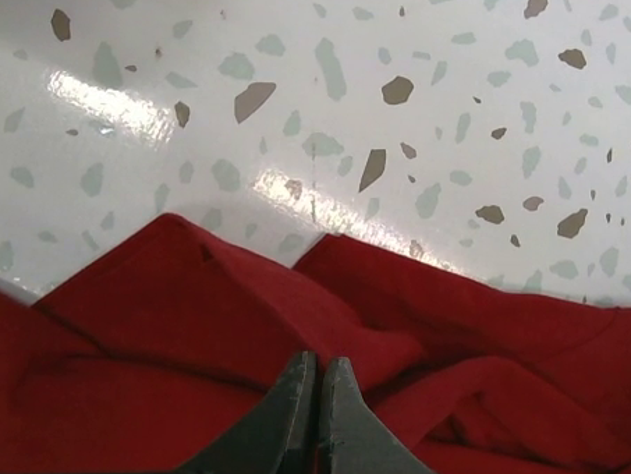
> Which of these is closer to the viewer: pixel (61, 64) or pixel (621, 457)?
Pixel (61, 64)
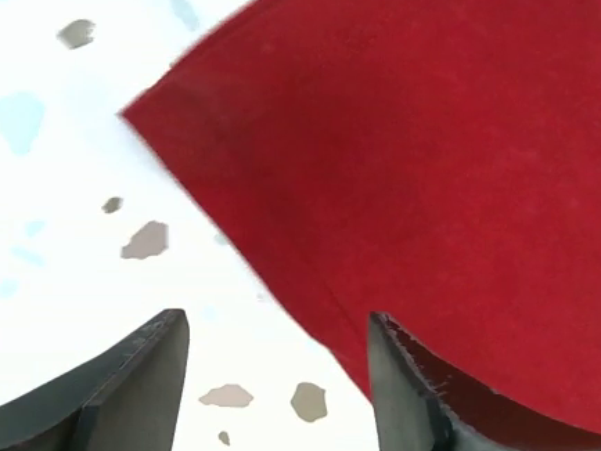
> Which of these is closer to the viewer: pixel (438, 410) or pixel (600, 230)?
Pixel (438, 410)
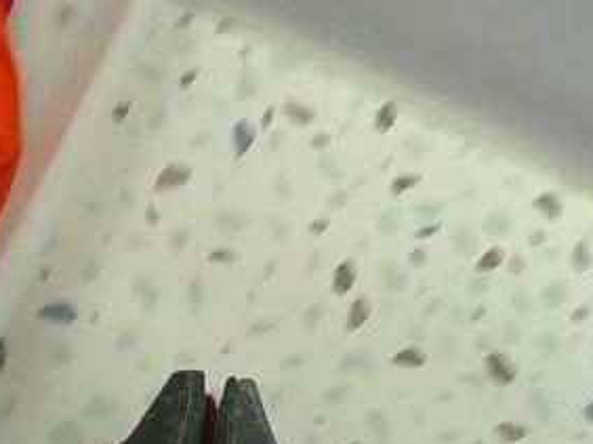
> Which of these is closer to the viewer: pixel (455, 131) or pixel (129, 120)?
Pixel (129, 120)
